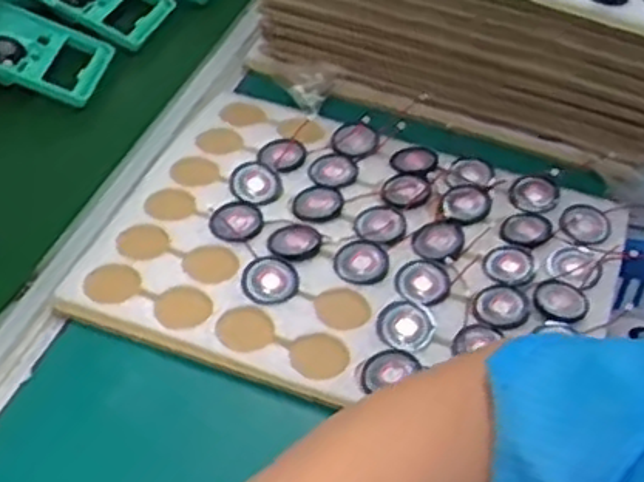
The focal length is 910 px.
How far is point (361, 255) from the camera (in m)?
0.59
